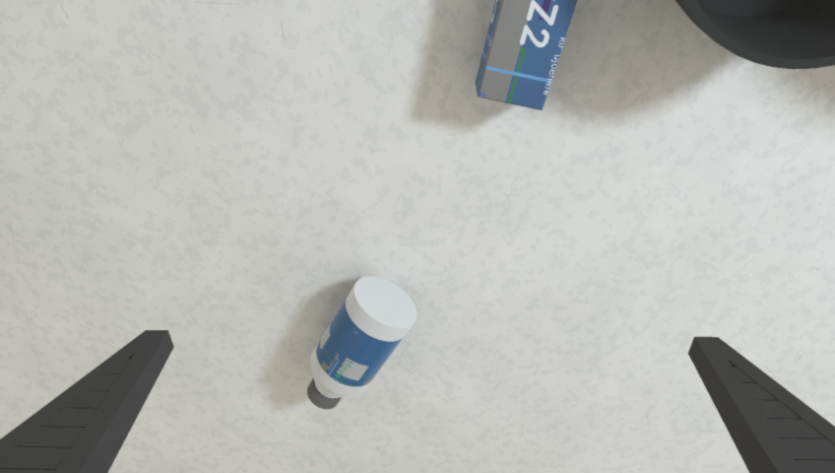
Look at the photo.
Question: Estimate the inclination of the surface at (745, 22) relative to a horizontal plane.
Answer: 77°

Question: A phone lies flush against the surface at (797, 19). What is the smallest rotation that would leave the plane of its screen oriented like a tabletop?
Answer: 78°

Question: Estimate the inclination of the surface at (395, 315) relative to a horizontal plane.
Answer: 90°

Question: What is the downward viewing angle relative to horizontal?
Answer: 60°

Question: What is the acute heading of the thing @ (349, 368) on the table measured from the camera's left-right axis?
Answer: 61°

